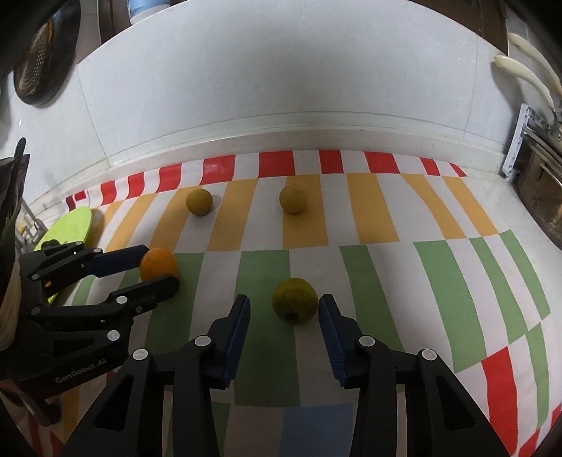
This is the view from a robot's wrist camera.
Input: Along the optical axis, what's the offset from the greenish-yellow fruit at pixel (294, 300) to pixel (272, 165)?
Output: 133 mm
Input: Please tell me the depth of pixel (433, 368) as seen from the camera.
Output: 55 mm
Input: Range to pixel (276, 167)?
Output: 249 mm
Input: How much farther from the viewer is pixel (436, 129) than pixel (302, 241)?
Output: 53 mm
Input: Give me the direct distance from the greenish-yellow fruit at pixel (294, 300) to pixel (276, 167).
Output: 180 mm
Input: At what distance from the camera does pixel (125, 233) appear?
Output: 204 mm
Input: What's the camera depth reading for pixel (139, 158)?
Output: 249 mm
